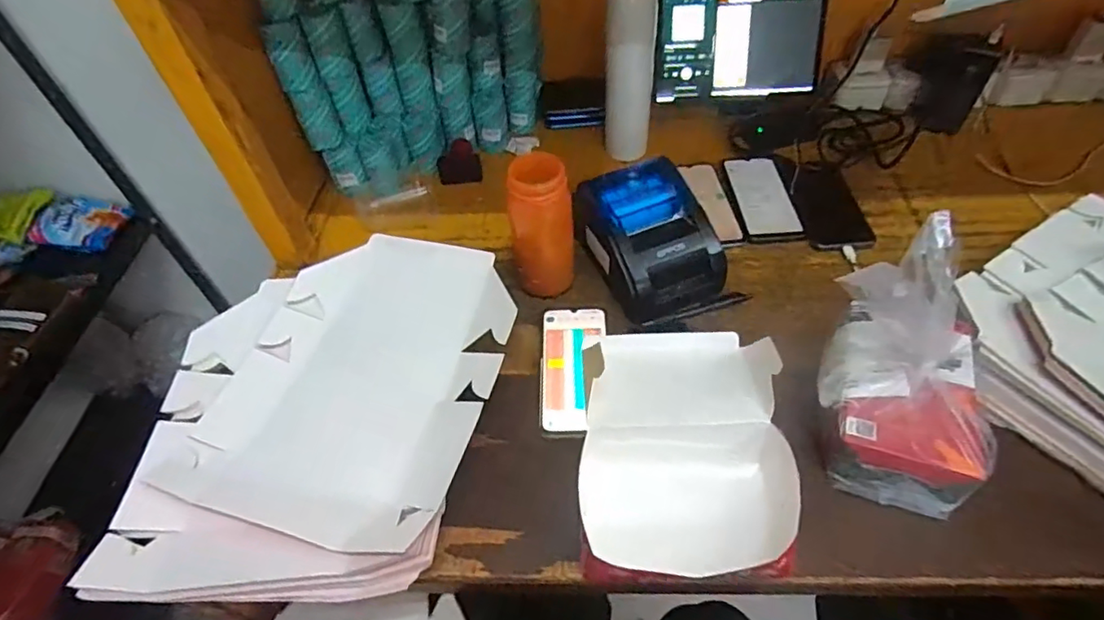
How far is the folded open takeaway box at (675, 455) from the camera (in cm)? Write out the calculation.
Edges: (687, 332), (687, 577)
Actual size across the line of sight: about 23.1 cm
Size in the image = 577 - 332 = 245 px
Focal length: about 570 px
Depth = focal length * actual size / size in the image = 570 * 23.1 / 245 = 53.7 cm
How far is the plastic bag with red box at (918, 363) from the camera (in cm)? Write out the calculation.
Edges: (883, 261), (934, 518)
Actual size across the line of sight: about 22.6 cm
Size in the image = sqrt((934 - 883)^2 + (518 - 261)^2) = 262 px
Depth = focal length * actual size / size in the image = 570 * 22.6 / 262 = 49.2 cm
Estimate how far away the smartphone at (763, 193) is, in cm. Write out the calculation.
Edges: (749, 158), (777, 239)
Actual size across the line of sight: about 12.0 cm
Size in the image = sqrt((777 - 749)^2 + (239 - 158)^2) = 86 px
Depth = focal length * actual size / size in the image = 570 * 12.0 / 86 = 79.5 cm
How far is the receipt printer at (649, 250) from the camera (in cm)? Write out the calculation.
Edges: (608, 172), (690, 307)
Actual size across the line of sight: about 19.2 cm
Size in the image = sqrt((690 - 608)^2 + (307 - 172)^2) = 158 px
Depth = focal length * actual size / size in the image = 570 * 19.2 / 158 = 69.3 cm
